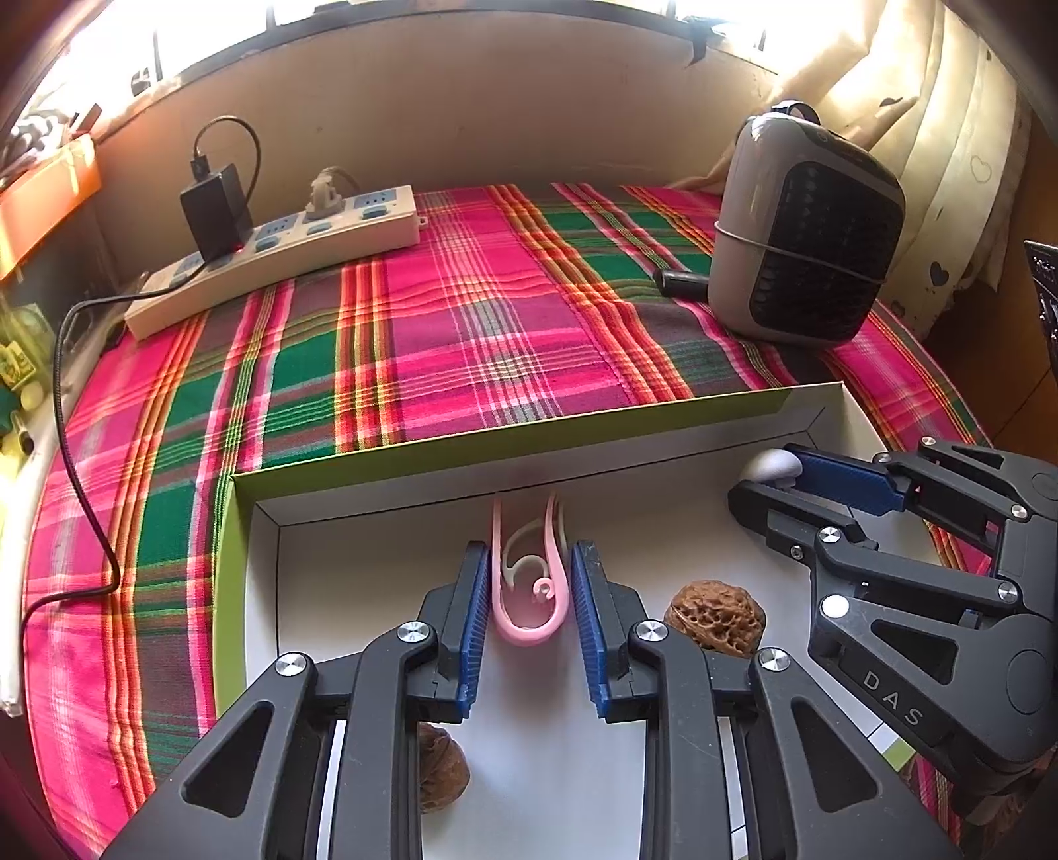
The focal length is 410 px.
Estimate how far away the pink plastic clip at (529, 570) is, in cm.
11.1
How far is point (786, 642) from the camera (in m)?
0.11
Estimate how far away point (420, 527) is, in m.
0.13
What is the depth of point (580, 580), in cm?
9.7
